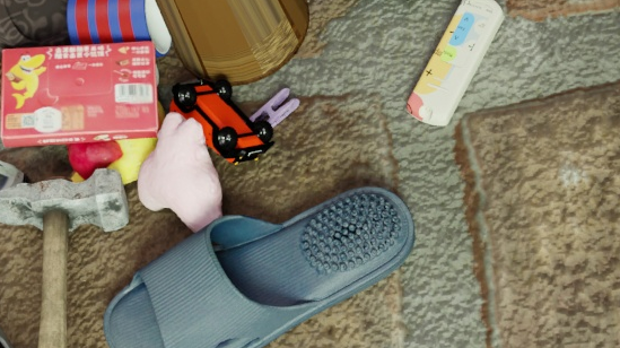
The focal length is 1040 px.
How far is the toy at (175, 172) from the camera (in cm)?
86.1
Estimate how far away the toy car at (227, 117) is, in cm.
89.6
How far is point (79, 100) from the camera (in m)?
0.887
